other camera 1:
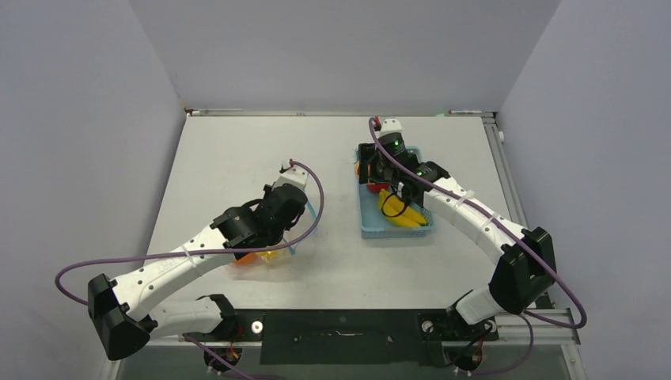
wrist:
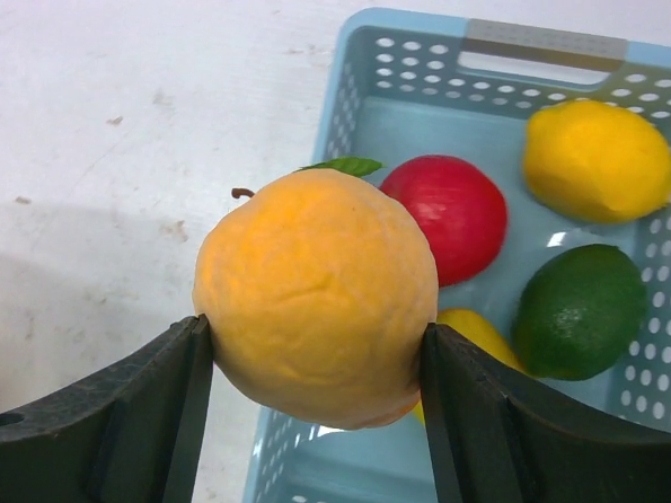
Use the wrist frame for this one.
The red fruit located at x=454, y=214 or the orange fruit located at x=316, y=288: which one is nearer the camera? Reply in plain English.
Looking at the red fruit located at x=454, y=214 and the orange fruit located at x=316, y=288, the camera sits closer to the orange fruit.

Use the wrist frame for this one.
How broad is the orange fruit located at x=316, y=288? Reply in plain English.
The orange fruit located at x=316, y=288 has a width of 7.0 centimeters.

